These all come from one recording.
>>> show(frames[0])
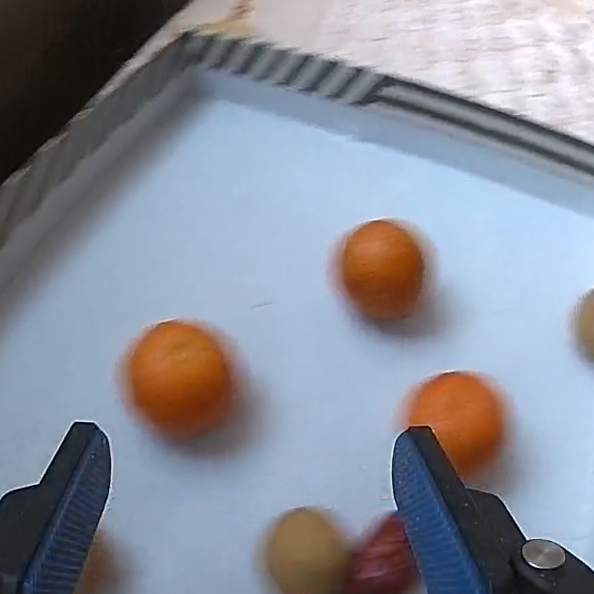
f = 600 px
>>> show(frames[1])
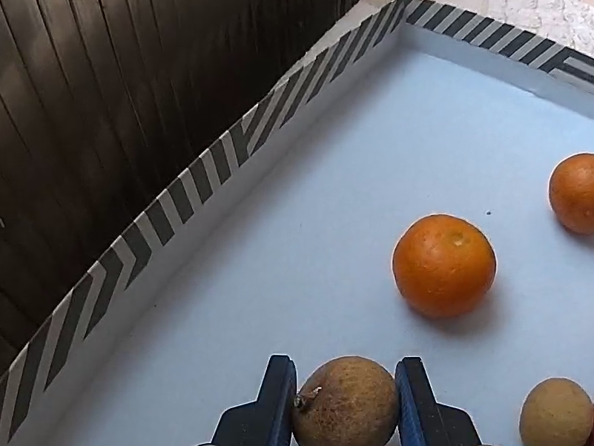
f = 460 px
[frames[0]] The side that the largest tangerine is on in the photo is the left.
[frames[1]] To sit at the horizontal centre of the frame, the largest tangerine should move left.
